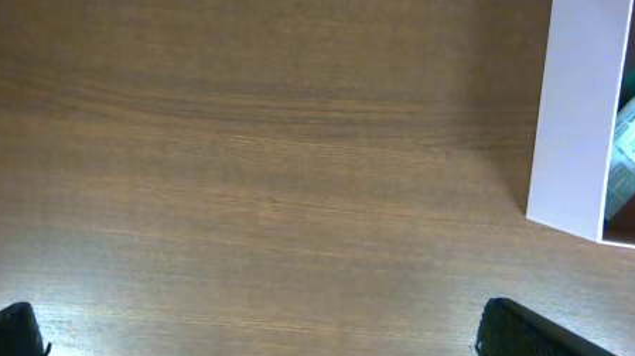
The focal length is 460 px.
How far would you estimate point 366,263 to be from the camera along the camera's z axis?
40.6 centimetres

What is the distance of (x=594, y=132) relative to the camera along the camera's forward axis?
0.324 meters

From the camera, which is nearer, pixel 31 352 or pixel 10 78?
pixel 31 352

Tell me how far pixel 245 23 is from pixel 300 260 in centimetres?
21.1

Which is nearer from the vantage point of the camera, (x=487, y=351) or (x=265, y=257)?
(x=487, y=351)

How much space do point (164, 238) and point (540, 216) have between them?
31.3 centimetres

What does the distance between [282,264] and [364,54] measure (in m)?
0.194

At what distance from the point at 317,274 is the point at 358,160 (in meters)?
0.105

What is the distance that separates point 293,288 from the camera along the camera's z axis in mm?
405

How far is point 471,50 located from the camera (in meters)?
0.396

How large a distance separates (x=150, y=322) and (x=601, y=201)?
0.361 meters

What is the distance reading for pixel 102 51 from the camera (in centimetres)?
38.2

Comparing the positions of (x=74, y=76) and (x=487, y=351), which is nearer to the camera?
(x=487, y=351)

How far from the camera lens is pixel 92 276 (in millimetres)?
396

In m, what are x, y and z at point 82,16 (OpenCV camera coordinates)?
(-0.206, -0.143, 0.379)

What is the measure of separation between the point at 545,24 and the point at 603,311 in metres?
0.247

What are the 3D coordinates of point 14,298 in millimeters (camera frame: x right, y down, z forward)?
(-278, 112, 395)

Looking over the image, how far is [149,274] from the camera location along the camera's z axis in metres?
0.399

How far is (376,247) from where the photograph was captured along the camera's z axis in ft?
1.330

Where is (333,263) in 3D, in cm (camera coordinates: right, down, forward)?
(1.2, 7.4, 40.5)

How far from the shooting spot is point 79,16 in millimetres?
378
